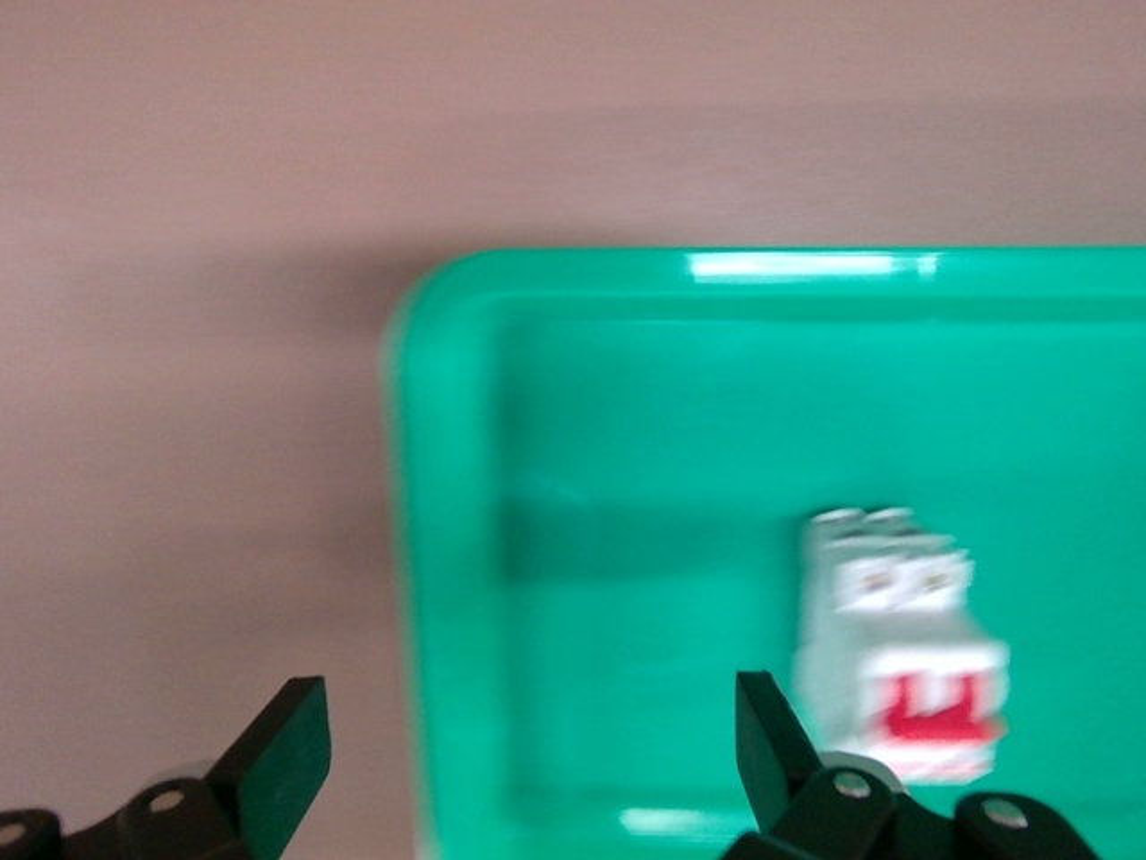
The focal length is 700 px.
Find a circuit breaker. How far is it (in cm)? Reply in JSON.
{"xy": [894, 642], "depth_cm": 20.2}
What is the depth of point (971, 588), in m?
0.259
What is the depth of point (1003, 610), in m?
0.260
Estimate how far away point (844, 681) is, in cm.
22.5
